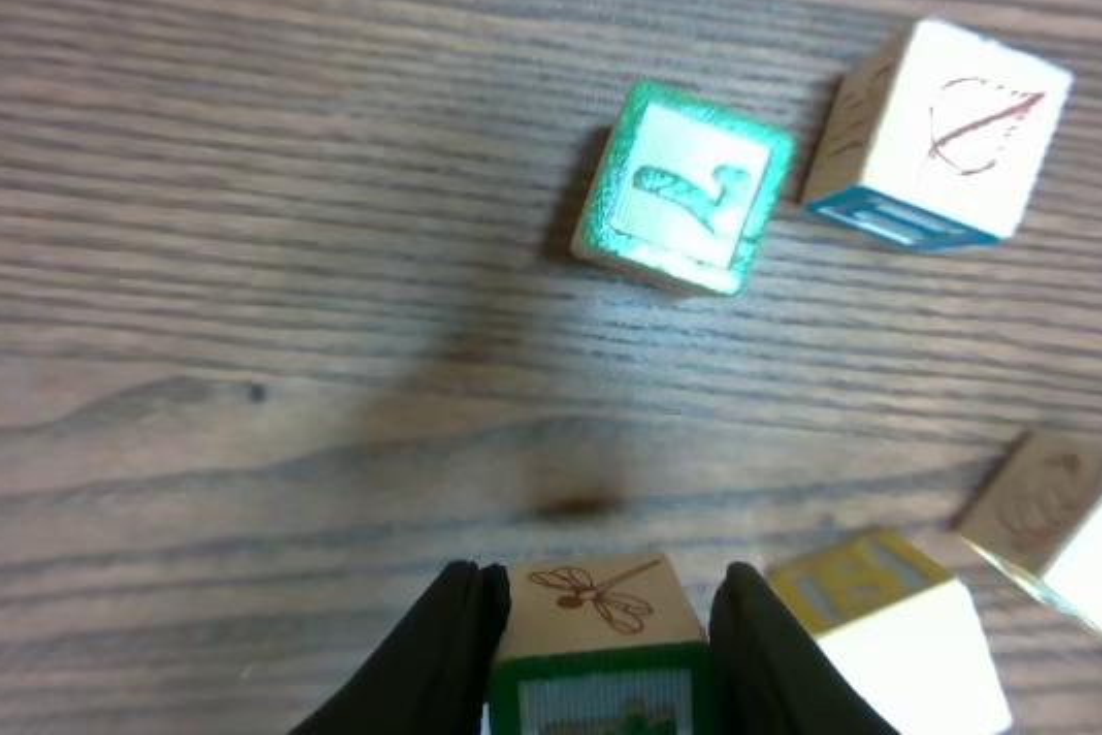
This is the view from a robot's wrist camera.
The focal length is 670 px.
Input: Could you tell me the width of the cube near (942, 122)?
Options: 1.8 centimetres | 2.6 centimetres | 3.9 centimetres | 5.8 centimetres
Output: 3.9 centimetres
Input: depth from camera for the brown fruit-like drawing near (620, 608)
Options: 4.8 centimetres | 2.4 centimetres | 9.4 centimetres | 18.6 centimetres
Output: 9.4 centimetres
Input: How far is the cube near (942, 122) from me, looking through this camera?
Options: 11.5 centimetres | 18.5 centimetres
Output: 11.5 centimetres
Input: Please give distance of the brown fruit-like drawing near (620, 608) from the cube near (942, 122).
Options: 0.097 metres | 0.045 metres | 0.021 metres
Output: 0.097 metres
